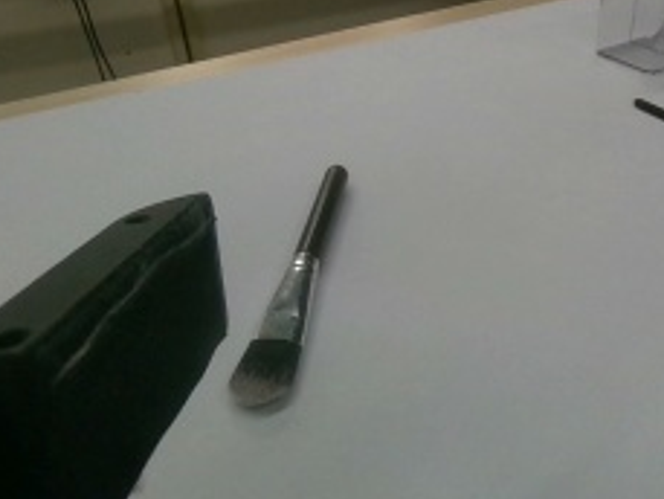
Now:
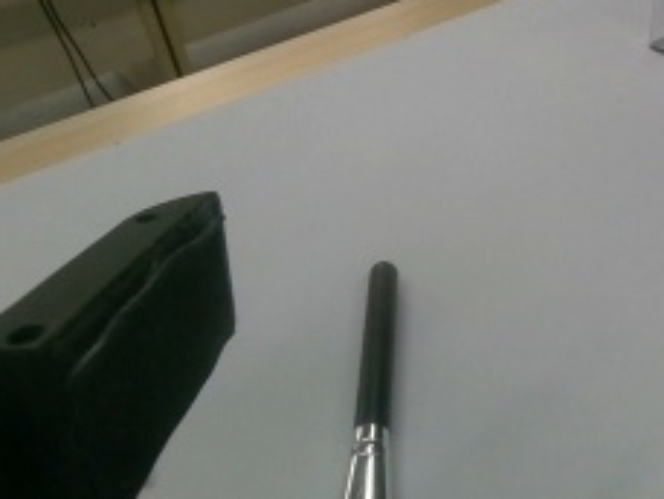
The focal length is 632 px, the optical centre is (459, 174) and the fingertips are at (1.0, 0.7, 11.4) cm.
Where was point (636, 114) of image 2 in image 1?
[574, 97]
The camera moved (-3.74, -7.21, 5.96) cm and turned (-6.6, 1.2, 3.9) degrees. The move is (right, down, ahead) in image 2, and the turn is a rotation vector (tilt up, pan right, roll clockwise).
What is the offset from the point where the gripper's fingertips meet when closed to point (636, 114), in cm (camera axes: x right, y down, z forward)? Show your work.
In image 1: (574, 97)
Lens distortion: small
Without the rotation = (574, 97) rotated by (6.6, -1.2, -3.9) degrees = (555, 15)
Parallax in y = 15 - 114 = -99 px
Pixels from centre = 15 - 174 = -159 px
Depth = (focal length × move down - pixels from centre × move ahead) / parallax = (632 × (-7.21) - (-159) × 5.96) / (-99) = (-4556.72 - (-947.64)) / (-99) = -3609.08 / (-99) = 36.5 cm
Right of the camera = (x - centre x) × depth / focal length = (636 - 459) × 36.5 / 632 = 10.2 cm
Down from the camera = (y - centre y) × depth / focal length = (114 - 174) × 36.5 / 632 = -3.5 cm
From the fingertips = (right, down, depth) - fingertips = (10.2, -3.5, 36.5) - (1.0, 0.7, 11.4) = (9.2, -4.2, 25.1) cm
Between the fingers? no
